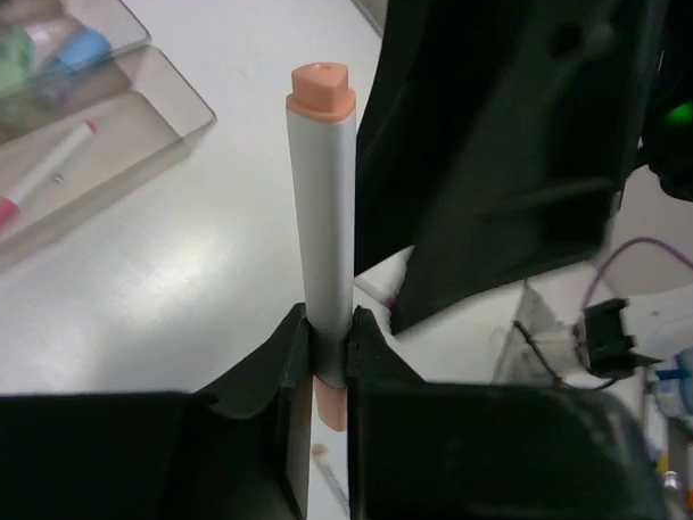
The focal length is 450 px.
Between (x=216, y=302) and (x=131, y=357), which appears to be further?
(x=216, y=302)

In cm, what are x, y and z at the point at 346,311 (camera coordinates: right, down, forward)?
(0.0, 1.3, 11.7)

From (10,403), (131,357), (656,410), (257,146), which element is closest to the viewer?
(10,403)

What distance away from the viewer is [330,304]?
0.113m

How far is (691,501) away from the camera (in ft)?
2.615

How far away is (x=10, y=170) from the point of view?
327mm

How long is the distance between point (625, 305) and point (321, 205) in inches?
20.91

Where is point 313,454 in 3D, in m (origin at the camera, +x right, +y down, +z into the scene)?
(-0.029, 0.173, 0.394)

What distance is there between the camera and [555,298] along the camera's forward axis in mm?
739

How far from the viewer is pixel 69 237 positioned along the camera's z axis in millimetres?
337

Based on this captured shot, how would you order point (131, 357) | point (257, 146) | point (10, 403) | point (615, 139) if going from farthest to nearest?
point (257, 146)
point (131, 357)
point (615, 139)
point (10, 403)

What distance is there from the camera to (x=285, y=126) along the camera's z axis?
504 millimetres

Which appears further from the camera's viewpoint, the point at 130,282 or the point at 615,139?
the point at 130,282

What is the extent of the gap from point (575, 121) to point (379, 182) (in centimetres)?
6.0

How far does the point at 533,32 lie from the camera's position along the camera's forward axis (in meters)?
0.113

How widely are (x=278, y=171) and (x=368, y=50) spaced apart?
0.968 ft

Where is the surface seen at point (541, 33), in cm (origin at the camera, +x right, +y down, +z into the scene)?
(4.9, -5.7, 11.2)

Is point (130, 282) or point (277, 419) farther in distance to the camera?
point (130, 282)

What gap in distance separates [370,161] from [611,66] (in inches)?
2.79

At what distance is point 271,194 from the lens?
1.517ft

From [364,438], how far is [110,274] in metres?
0.355

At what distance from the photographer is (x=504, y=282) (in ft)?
0.432

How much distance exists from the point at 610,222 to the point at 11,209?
1.207 ft
